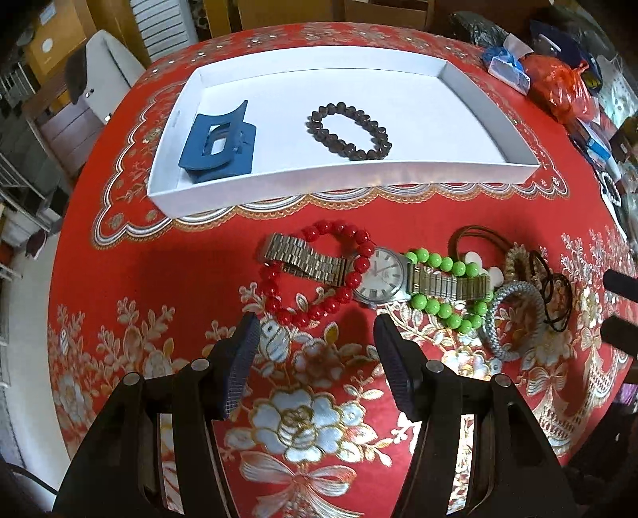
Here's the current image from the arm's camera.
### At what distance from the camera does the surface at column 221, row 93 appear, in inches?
roughly 9 in

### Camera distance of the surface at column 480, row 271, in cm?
roughly 14 cm

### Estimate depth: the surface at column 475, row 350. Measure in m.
roughly 0.13 m

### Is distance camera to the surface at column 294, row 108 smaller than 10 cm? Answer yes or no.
no

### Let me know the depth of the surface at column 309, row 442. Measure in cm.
roughly 11 cm

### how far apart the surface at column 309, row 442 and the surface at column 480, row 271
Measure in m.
roughly 0.15 m

